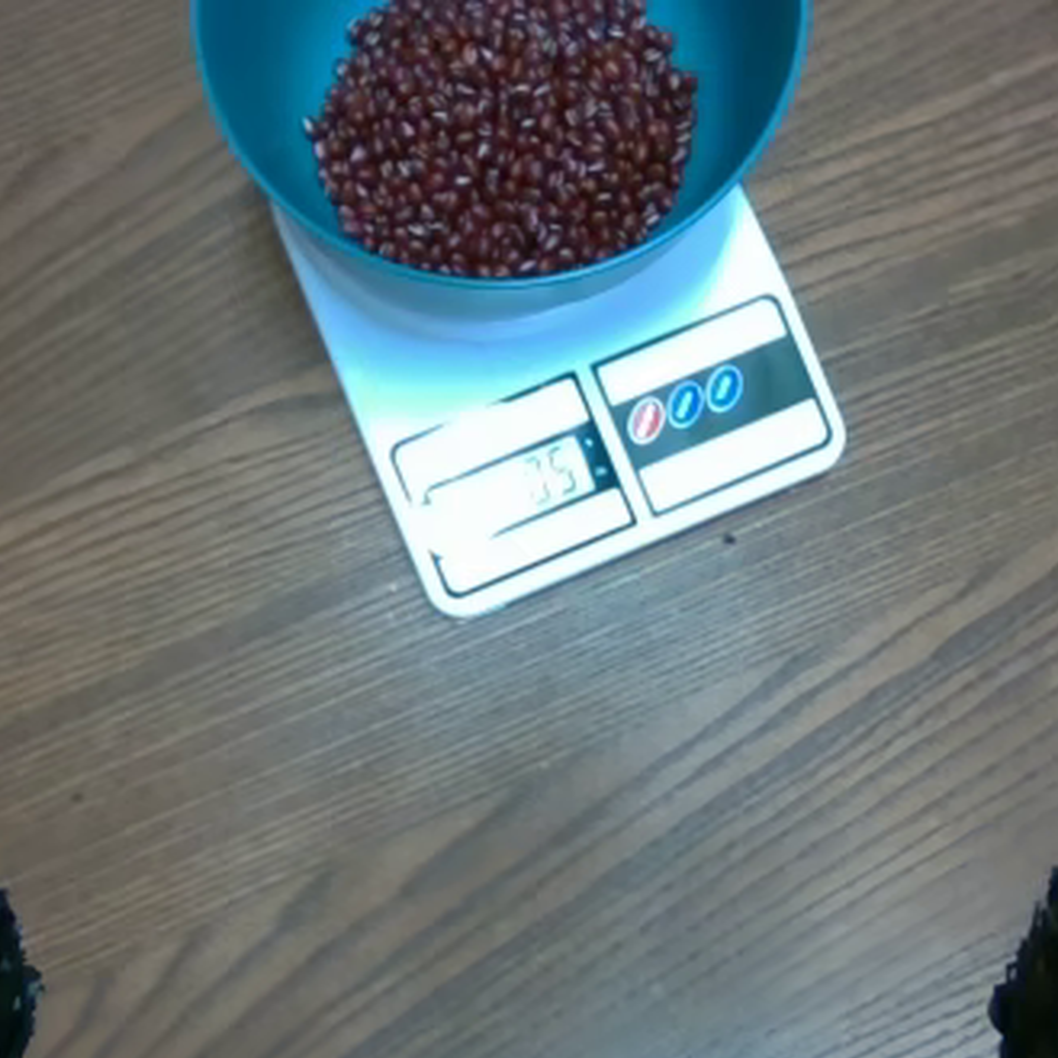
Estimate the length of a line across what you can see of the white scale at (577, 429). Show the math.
Physical span ≈ 15.3 cm
Edges: (357, 425), (774, 256)
Span in pixels = √((774 - 357)² + (425 - 256)²) = 450 px
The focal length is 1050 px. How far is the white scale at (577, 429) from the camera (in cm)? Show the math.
Depth = focal length × physical span / span in pixels = 1050 × 15.3 / 450 = 35.7 cm
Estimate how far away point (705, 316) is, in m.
0.35
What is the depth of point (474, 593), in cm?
35.0
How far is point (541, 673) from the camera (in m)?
0.36
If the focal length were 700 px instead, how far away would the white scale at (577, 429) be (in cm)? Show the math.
Depth = focal length × physical span / span in pixels = 700 × 15.3 / 450 = 23.8 cm
